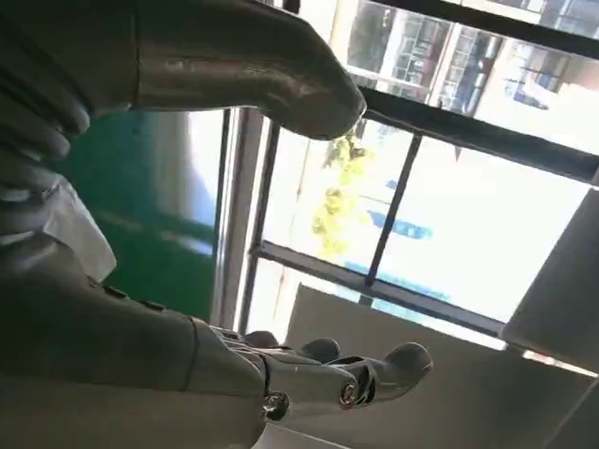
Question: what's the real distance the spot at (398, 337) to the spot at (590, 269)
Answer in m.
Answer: 0.88 metres

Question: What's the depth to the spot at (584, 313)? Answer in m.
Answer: 1.61 metres

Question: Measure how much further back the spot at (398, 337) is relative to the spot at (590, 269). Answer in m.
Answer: 0.41 metres

